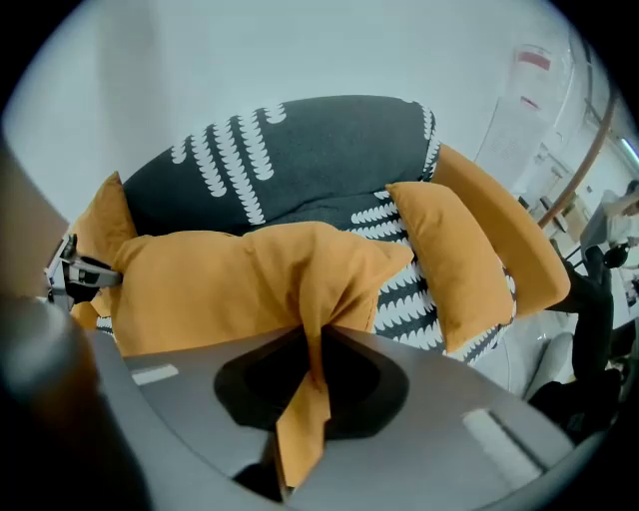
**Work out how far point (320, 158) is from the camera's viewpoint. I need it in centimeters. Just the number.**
35.4

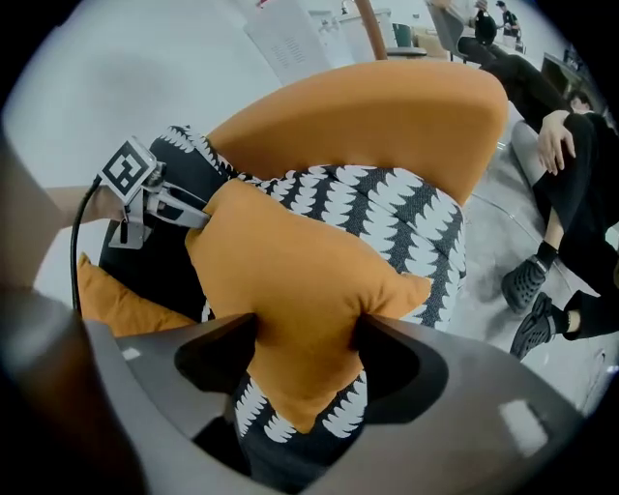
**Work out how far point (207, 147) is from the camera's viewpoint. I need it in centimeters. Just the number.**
29.8

